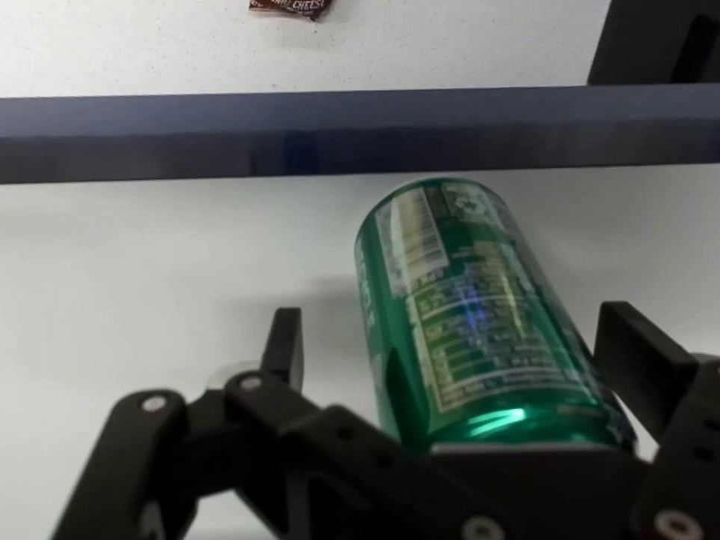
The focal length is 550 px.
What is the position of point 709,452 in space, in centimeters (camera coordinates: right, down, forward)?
(5.4, 2.9, 8.7)

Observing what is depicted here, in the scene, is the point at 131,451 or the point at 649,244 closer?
the point at 131,451

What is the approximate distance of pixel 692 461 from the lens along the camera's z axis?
0.279ft

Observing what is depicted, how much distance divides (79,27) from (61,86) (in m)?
0.095

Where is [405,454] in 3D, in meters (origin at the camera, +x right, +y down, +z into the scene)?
(0.007, 0.029, 0.088)

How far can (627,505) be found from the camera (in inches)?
3.31

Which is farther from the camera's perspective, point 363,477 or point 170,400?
point 170,400

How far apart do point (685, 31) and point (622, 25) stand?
0.122m

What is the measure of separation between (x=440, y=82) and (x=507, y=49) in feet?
0.337

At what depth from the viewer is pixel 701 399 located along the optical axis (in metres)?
0.104

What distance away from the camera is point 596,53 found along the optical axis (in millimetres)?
815

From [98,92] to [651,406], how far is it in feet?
2.776

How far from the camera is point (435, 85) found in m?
0.825

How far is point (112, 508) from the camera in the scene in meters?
0.082

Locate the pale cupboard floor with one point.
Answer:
(85,262)

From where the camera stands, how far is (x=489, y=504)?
0.074m

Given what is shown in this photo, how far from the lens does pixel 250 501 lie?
11.4 centimetres

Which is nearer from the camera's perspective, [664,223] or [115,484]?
[115,484]
